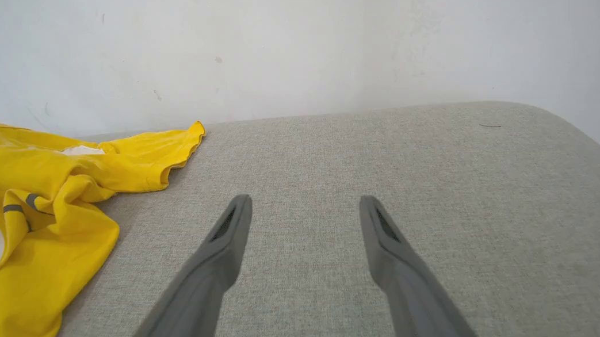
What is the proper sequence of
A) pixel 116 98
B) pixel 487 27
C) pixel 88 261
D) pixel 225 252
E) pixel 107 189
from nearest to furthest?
pixel 225 252
pixel 88 261
pixel 107 189
pixel 487 27
pixel 116 98

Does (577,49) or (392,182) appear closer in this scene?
(392,182)

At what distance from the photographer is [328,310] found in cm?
16.0

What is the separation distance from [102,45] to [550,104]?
0.732 m

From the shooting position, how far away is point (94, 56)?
46.9 centimetres

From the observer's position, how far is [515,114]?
0.330 metres

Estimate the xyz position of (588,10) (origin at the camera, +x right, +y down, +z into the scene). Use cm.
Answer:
(40.6, -22.4, 38.2)

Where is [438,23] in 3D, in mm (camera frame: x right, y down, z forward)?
(197, -206, 410)

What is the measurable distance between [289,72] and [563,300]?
426 mm

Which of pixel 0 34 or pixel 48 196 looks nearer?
pixel 48 196

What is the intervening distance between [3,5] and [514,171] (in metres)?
0.709

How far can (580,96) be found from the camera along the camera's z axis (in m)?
0.451

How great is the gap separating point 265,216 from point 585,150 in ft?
1.017

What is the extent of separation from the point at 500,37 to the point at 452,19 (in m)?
0.080

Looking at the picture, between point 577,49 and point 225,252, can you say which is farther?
point 577,49

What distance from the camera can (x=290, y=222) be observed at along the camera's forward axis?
0.221m

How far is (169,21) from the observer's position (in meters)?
0.432

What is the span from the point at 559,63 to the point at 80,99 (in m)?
0.795

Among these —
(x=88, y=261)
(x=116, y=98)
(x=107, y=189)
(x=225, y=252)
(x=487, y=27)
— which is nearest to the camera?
(x=225, y=252)

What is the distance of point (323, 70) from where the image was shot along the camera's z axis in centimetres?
46.0

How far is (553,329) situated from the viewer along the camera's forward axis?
0.135 m

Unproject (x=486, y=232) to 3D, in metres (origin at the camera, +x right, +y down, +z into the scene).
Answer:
(0.132, 0.045, 0.193)

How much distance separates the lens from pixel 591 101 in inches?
17.80
